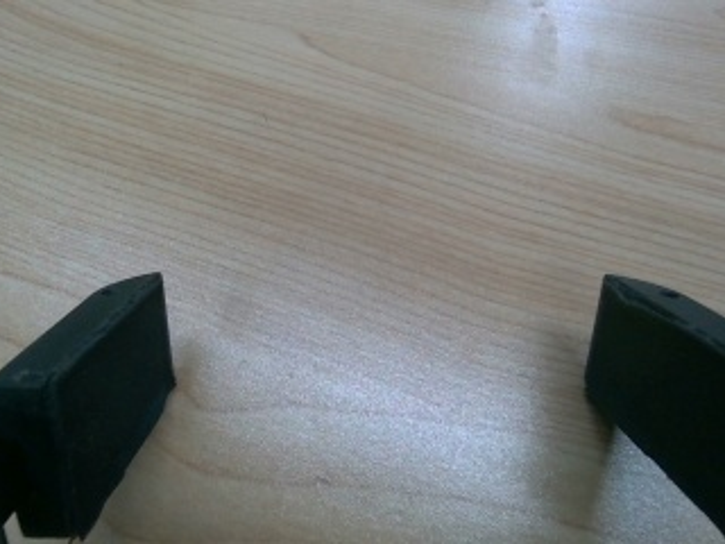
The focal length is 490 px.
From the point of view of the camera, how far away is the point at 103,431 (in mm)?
65

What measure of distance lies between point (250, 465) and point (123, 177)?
0.078 m

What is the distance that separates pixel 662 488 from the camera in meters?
0.096

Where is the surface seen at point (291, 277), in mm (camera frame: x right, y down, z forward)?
(-16, 1, 111)

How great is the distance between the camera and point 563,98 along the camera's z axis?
0.141 meters

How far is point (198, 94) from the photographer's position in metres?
0.136

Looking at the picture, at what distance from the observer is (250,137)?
0.424ft

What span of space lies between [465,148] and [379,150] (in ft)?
0.075

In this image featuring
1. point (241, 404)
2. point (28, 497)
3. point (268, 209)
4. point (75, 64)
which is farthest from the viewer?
point (75, 64)

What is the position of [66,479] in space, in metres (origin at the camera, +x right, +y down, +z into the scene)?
(-0.036, 0.025, 0.058)

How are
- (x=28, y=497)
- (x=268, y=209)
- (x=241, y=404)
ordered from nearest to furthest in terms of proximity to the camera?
1. (x=28, y=497)
2. (x=241, y=404)
3. (x=268, y=209)

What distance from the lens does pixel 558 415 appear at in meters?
0.101

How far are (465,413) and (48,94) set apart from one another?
13.9cm

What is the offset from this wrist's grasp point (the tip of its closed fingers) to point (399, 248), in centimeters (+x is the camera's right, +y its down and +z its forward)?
(0.6, -1.2, 0.4)

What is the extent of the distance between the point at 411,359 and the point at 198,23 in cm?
12.2

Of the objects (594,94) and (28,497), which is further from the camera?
(594,94)

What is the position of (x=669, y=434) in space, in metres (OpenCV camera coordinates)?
(0.045, 0.024, 0.074)

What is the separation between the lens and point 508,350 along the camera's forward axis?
10.7 cm

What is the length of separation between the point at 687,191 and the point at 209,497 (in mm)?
133

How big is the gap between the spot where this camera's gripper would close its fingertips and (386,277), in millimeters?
6

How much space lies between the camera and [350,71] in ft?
0.467

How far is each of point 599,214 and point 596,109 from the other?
35 mm

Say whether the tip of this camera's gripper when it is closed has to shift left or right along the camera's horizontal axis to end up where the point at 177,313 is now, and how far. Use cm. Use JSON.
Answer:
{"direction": "left", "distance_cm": 4.3}

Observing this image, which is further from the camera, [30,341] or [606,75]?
[606,75]

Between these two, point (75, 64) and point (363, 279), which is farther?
point (75, 64)

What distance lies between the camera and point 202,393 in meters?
0.098

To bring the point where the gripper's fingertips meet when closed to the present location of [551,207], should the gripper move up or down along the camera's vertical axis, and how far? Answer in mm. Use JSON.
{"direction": "up", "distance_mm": 22}
